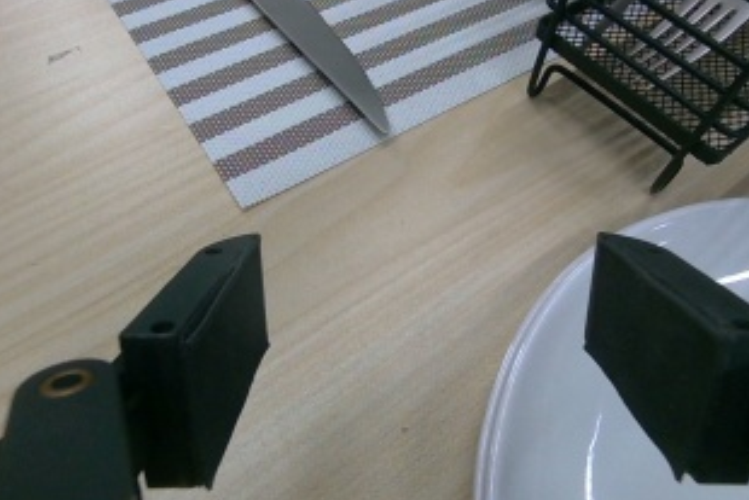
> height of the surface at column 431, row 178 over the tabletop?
0.0 centimetres
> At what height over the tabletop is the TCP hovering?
5.4 centimetres
